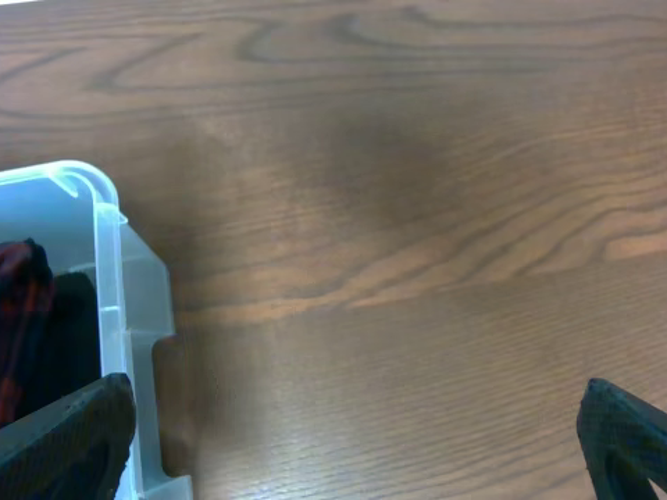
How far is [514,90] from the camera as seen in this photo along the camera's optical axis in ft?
1.38

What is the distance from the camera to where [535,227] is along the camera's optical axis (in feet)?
1.26

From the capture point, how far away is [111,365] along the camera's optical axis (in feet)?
0.73

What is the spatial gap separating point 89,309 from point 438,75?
360 millimetres

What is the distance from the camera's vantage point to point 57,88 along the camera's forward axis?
0.43 meters

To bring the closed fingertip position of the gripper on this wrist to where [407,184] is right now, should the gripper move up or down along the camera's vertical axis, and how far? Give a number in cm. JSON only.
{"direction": "up", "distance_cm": 9.3}

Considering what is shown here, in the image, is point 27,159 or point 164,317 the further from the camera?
point 27,159

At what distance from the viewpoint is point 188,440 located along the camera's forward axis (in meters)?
0.34

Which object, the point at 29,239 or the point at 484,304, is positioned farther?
the point at 484,304

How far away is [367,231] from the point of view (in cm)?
38.5

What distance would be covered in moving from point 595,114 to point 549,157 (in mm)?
69

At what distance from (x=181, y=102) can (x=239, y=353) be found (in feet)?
0.78

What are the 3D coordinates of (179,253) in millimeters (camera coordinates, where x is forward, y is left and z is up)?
(383, 127, -3)

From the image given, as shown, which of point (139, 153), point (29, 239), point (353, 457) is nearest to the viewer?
point (29, 239)

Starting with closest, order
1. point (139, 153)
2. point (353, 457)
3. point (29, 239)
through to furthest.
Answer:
point (29, 239) < point (353, 457) < point (139, 153)

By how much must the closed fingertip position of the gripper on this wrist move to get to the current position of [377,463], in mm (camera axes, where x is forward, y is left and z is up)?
(239, -28, -124)

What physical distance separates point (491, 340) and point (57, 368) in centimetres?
31.2

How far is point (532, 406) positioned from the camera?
34.2cm

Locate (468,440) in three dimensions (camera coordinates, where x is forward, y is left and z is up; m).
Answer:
(0.336, -0.103, -0.145)

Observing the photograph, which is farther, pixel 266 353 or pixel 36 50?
pixel 36 50

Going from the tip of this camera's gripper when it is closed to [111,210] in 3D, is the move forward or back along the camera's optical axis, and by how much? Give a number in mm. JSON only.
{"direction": "forward", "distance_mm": 152}

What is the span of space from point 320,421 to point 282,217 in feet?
0.55

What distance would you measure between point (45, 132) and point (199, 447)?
0.31m

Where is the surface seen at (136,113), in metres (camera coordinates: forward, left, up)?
(0.421, 0.180, 0.126)

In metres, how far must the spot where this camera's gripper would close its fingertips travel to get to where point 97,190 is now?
0.21

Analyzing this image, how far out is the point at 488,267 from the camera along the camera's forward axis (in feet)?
1.23

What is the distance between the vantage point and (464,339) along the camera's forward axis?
0.36m
